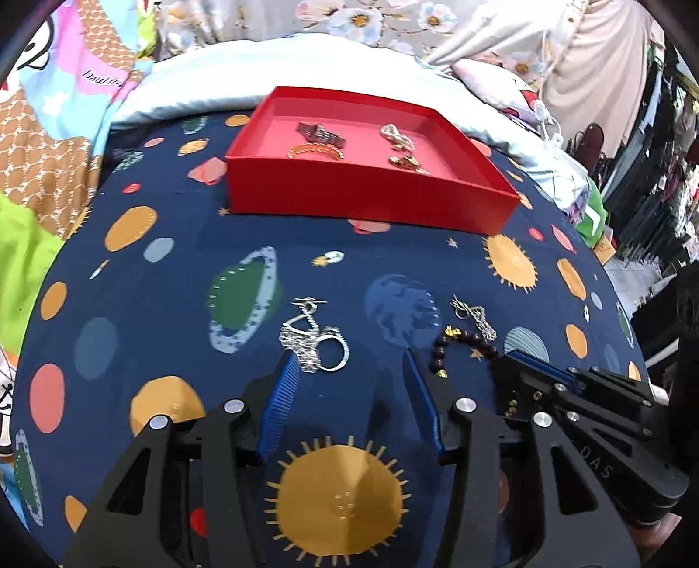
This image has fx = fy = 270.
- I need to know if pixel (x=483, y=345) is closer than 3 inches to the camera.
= Nope
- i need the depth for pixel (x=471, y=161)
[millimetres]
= 263
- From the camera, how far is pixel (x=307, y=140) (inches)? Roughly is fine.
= 11
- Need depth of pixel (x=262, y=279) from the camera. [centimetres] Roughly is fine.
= 16
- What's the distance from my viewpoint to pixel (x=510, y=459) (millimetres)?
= 61
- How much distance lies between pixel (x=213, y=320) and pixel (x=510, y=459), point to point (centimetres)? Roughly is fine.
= 15
